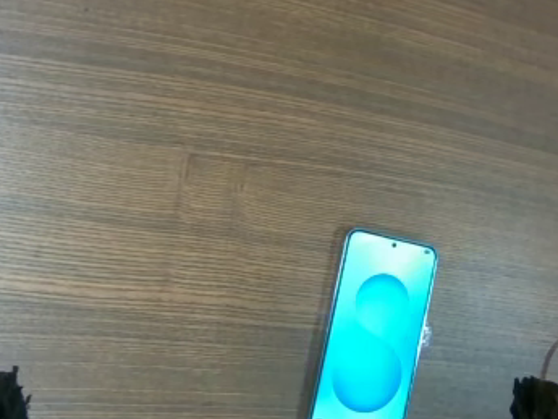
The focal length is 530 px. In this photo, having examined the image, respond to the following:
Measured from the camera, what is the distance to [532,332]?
0.40m

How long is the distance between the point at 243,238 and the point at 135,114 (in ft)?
0.34

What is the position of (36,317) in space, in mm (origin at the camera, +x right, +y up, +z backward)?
(-142, -64, -305)

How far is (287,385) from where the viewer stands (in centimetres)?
34.7

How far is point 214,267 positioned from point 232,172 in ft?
0.20

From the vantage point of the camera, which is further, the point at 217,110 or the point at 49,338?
the point at 217,110

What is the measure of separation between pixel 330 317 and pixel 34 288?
0.19 m

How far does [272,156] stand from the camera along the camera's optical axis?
349mm

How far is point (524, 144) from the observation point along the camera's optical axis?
15.99 inches

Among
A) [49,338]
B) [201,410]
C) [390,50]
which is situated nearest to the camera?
[49,338]

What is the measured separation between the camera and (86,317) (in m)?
0.31

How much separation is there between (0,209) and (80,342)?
0.296 ft

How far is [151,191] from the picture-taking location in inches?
12.85

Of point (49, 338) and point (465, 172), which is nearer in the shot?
point (49, 338)

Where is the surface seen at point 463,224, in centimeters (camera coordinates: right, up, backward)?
(13.7, -1.1, -38.9)

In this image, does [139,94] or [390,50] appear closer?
[139,94]

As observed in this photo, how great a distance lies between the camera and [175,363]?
0.33 m

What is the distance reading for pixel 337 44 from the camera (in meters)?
0.36

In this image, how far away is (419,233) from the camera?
0.38 meters

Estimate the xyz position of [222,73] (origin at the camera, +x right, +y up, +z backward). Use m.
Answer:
(-0.037, 0.088, -0.341)

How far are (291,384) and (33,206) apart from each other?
0.20 m

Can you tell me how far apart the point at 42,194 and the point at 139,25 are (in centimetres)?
12.0

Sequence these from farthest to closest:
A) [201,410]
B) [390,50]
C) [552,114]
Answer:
[552,114] > [390,50] > [201,410]
